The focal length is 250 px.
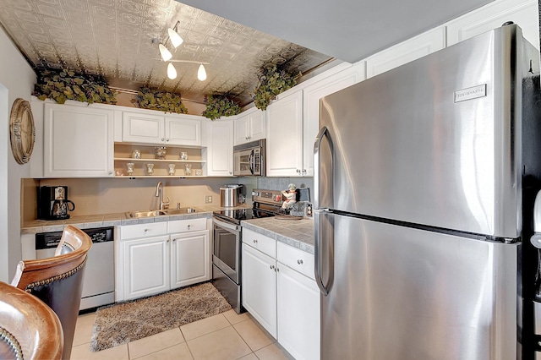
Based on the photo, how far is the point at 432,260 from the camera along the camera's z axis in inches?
32.9

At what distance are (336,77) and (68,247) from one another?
6.10ft

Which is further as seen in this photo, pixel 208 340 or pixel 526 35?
pixel 208 340

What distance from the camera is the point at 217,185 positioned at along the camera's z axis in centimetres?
386

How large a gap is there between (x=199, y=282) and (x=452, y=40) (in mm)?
3171

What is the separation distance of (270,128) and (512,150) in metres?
2.13

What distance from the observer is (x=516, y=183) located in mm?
680

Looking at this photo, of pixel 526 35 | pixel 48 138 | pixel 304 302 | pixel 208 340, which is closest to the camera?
pixel 526 35

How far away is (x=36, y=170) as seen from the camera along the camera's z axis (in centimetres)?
244

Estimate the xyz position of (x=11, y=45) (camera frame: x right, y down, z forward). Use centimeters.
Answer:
(-206, -107, 198)

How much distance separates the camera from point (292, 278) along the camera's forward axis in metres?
1.73

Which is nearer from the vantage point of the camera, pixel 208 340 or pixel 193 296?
pixel 208 340

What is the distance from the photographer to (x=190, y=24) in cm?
183

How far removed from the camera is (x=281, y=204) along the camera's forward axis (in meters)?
2.83

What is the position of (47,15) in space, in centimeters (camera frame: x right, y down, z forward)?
(-154, -113, 172)

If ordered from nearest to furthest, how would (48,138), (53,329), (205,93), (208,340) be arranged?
(53,329)
(208,340)
(48,138)
(205,93)

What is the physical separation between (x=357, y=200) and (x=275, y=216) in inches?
58.8

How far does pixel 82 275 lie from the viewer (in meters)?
0.87

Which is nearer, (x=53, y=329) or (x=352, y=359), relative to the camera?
(x=53, y=329)

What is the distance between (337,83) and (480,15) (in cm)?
84

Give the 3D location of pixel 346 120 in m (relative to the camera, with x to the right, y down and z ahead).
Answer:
(0.35, -0.27, 1.15)

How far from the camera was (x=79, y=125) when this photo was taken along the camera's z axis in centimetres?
265

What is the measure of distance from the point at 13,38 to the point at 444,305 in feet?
10.6
